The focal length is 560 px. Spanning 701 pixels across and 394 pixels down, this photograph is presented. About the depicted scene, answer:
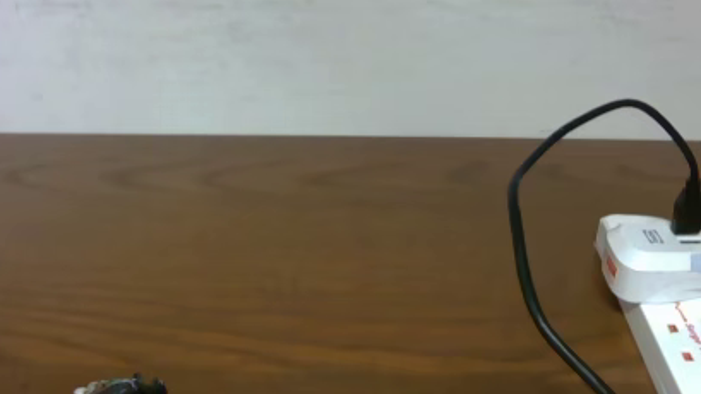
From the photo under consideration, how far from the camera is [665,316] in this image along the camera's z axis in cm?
30.3

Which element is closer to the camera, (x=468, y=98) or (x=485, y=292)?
(x=485, y=292)

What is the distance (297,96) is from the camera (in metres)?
0.62

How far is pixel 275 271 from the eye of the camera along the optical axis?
42.0 cm

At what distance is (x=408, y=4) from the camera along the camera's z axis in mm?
558

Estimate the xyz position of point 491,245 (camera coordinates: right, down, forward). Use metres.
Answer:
(0.110, 0.038, 0.424)

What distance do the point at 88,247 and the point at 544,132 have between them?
0.45 m

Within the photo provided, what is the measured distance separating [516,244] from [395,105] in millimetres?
255

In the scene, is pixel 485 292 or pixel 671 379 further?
pixel 485 292

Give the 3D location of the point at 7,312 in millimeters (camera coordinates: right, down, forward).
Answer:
(-232, 80, 406)

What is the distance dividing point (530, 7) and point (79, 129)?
52.3cm

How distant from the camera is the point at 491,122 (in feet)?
1.97

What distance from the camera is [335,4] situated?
1.873 feet

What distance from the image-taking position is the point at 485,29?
1.824 feet

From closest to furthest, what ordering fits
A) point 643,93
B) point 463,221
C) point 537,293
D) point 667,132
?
point 537,293 < point 463,221 < point 667,132 < point 643,93

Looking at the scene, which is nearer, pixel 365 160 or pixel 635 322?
pixel 635 322

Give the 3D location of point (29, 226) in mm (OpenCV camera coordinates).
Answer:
(-271, 27, 511)

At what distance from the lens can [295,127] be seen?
2.110ft

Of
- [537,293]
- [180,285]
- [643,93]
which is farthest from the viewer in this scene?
[643,93]

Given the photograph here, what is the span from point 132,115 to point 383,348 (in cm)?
46.2

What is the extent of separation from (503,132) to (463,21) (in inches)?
5.03

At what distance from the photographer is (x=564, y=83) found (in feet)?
1.86

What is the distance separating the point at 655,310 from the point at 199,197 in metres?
0.39
